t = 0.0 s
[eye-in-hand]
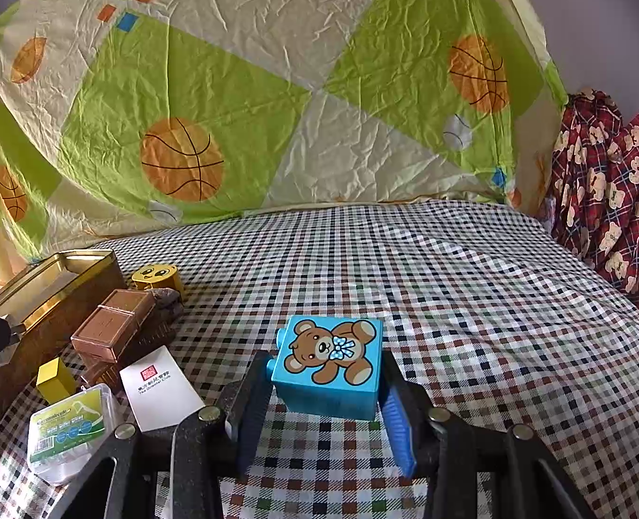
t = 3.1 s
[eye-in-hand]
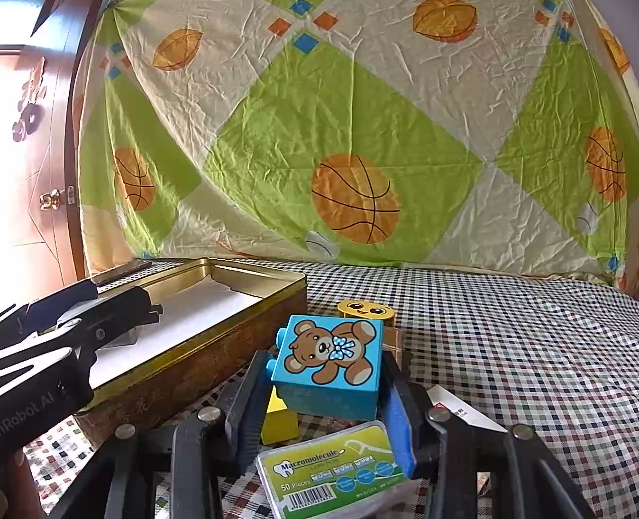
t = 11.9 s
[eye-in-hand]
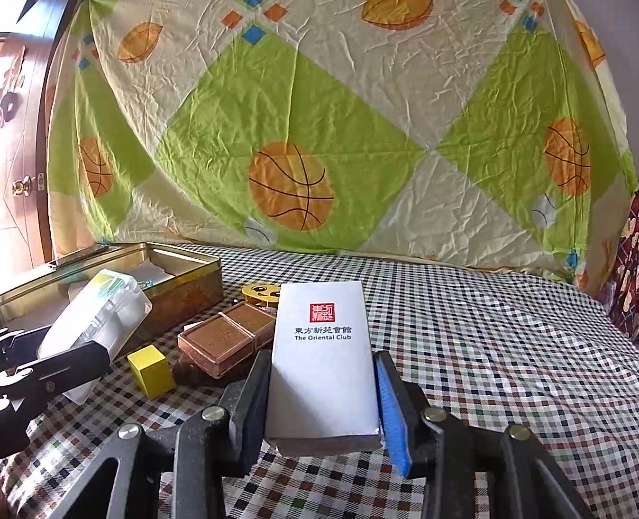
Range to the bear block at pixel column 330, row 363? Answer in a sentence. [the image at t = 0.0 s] The distance from the camera to the bear block at pixel column 330, row 363 is 9.6 centimetres.
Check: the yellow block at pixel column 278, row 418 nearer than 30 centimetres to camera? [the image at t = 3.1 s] Yes.
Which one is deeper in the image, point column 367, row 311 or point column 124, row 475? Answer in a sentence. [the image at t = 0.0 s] From the camera's viewpoint, the farther of point column 124, row 475 and point column 367, row 311 is point column 367, row 311.
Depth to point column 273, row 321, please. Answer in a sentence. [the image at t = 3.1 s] The distance between the lens and point column 273, row 321 is 28.2 centimetres.
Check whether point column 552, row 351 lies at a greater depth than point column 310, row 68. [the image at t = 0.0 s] No.
